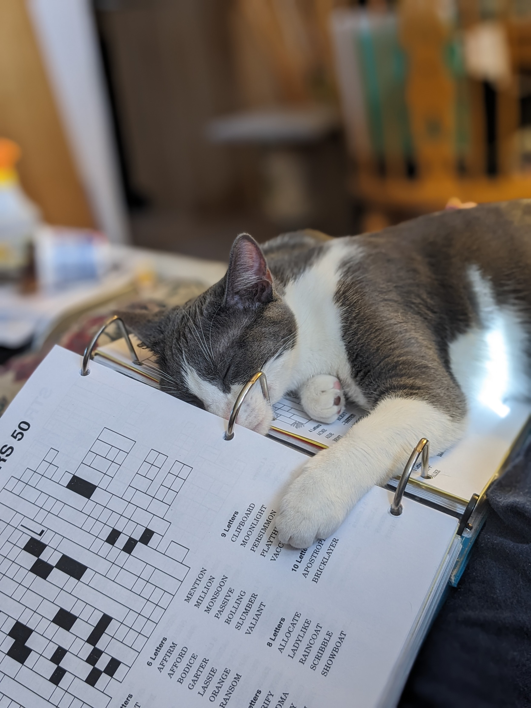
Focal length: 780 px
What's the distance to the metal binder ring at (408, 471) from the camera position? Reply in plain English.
43.2 centimeters from the camera.
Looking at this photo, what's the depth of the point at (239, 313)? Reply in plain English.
56.3 centimeters from the camera.
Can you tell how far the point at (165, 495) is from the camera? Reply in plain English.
Estimated at 46.0 centimeters.
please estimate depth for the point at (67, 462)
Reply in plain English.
Maybe 48.1 centimeters.
